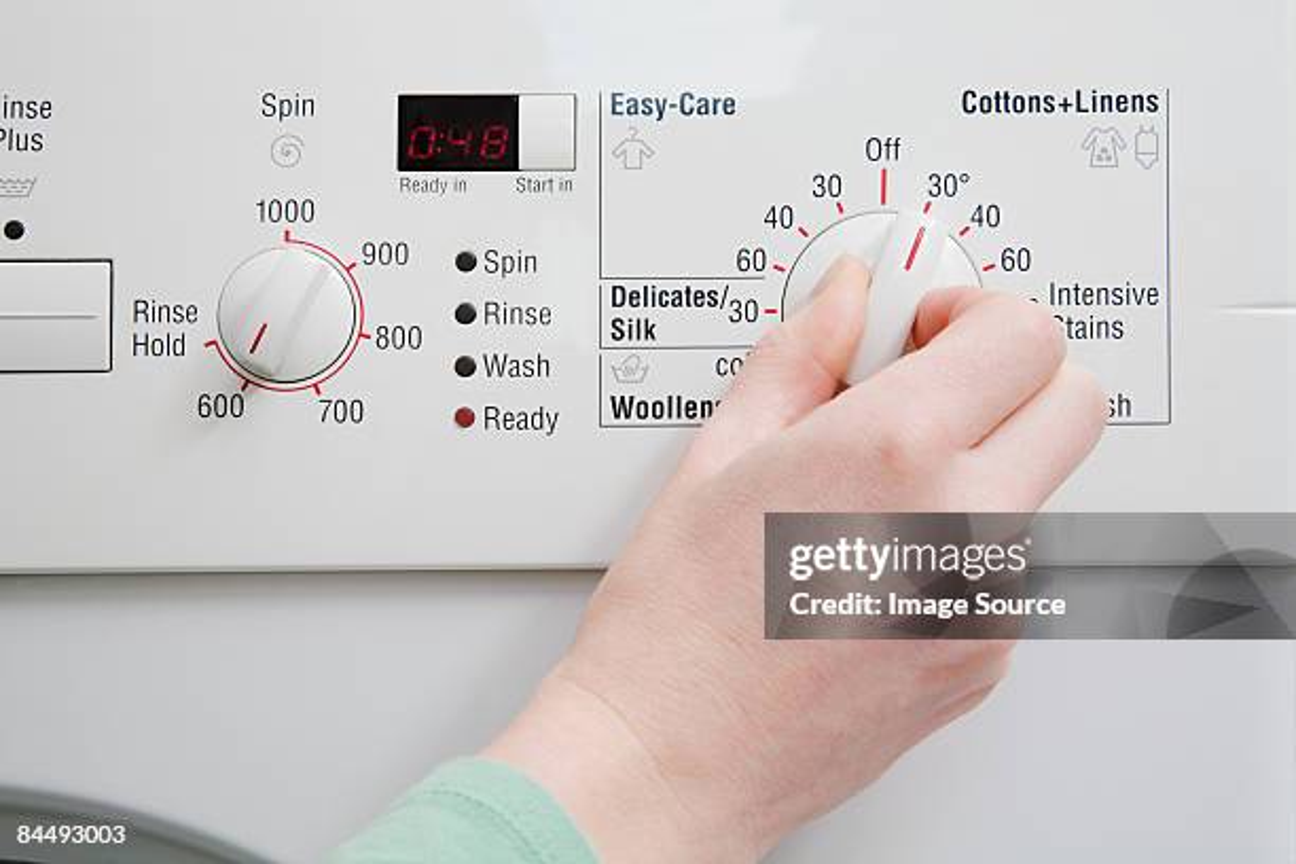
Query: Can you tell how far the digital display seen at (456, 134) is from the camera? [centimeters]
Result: 48.4 cm
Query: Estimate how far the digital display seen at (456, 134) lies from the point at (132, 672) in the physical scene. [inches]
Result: 6.4 in
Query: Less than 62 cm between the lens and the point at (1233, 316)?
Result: yes
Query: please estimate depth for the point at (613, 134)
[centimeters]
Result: 48.0 cm
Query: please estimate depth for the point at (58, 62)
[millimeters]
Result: 486 mm
